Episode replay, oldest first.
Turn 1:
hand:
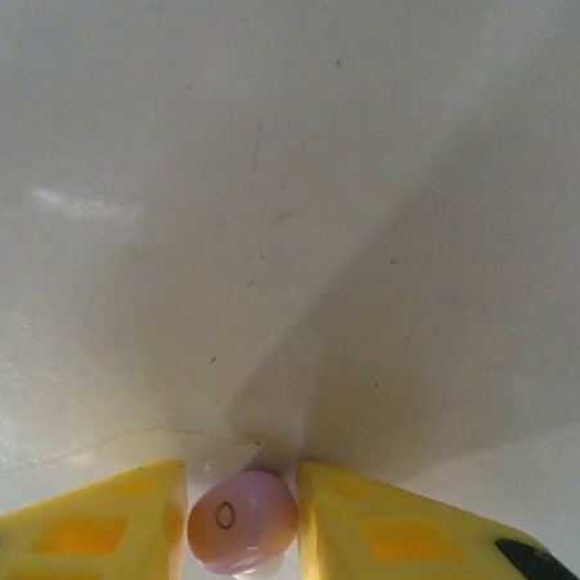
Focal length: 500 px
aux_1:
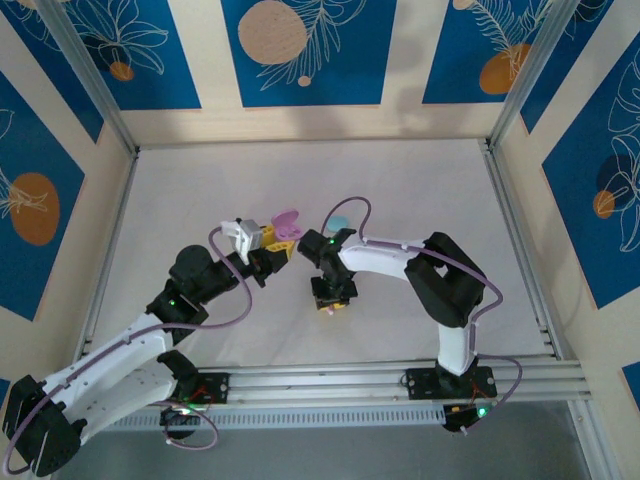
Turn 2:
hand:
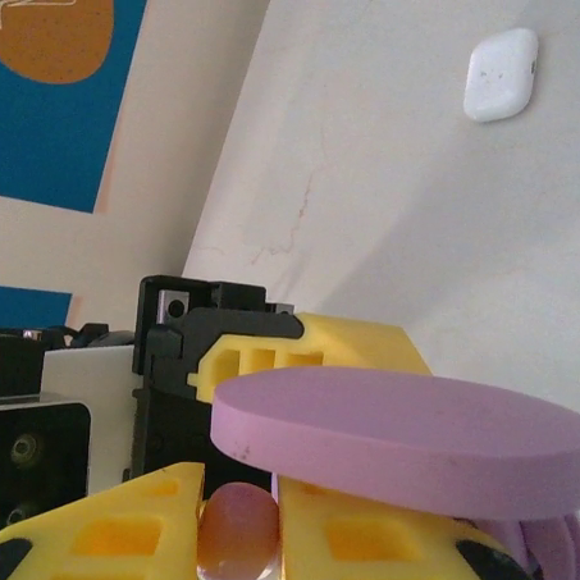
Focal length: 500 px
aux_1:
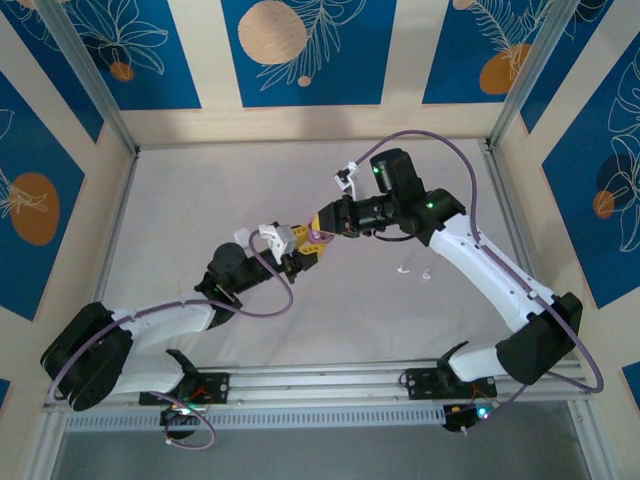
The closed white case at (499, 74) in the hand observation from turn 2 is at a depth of 13.5 inches.
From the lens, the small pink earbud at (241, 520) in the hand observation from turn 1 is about 3.3 inches away.
